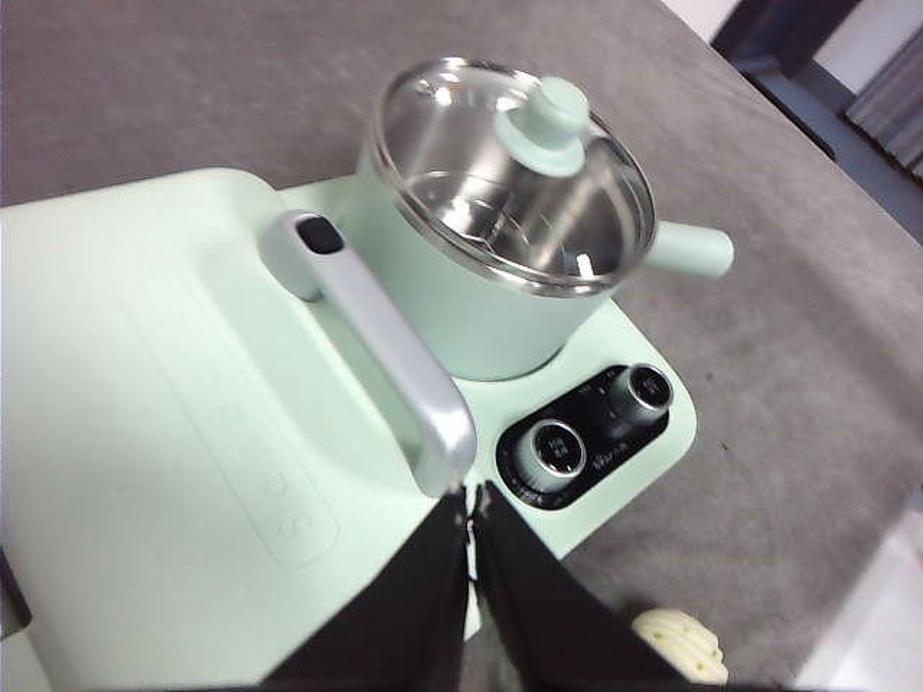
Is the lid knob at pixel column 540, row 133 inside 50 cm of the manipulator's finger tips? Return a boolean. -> True
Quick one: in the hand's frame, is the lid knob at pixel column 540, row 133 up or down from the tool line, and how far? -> Up by 5.7 cm
